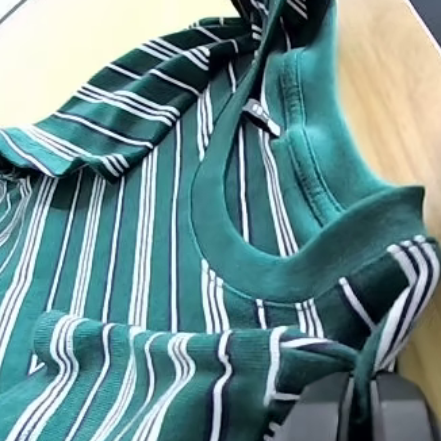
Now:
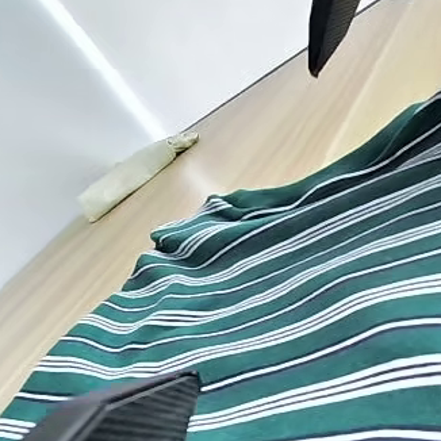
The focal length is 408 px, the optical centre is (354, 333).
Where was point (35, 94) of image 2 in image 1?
out of view
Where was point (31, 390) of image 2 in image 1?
out of view
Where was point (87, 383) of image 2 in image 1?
out of view
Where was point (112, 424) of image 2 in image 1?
on the gripper
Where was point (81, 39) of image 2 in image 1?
out of view
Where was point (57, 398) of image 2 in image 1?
out of view
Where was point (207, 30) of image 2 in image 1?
out of view
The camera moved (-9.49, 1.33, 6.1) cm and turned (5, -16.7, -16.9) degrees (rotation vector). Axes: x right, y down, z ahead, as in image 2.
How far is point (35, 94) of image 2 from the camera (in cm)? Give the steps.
In image 1: out of view, so can't triangulate
Depth ≈ 72.6 cm
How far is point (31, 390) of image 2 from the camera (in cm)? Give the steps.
In image 1: out of view, so can't triangulate
Depth ≈ 22.0 cm
